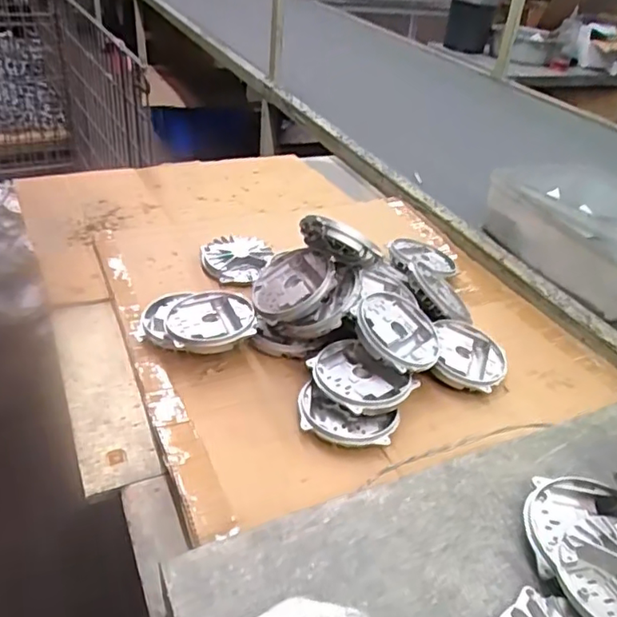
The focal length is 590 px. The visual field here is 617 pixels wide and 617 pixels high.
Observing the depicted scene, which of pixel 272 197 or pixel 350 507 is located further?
pixel 272 197

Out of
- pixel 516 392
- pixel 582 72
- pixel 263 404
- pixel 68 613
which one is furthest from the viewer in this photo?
pixel 582 72

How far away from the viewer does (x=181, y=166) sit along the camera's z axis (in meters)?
1.195

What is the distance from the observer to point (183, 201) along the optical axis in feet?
3.545

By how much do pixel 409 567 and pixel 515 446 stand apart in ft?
0.586

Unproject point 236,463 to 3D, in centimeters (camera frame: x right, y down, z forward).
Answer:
(-7.1, 15.2, 57.6)

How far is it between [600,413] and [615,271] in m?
0.293

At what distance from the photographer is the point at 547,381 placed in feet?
2.432

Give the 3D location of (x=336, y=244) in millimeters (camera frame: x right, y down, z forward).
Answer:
(32, -74, 683)

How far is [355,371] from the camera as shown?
66.6 cm

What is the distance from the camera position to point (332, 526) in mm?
464

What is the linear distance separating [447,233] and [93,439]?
2.324ft

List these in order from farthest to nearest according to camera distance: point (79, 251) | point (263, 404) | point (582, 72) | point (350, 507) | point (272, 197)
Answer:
point (582, 72) → point (272, 197) → point (79, 251) → point (263, 404) → point (350, 507)

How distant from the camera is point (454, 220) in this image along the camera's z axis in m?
1.063

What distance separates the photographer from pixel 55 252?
0.914 meters

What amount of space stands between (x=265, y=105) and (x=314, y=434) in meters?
1.376

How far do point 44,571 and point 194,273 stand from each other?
96.0 cm

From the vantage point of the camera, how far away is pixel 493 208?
1.005 metres

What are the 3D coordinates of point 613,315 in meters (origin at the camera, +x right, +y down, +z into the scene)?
(0.444, 0.010, 0.852)

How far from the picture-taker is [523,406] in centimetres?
70.4

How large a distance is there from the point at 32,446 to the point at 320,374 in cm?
105.2

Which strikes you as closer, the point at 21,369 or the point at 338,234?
the point at 338,234

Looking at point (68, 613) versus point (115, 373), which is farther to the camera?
point (68, 613)
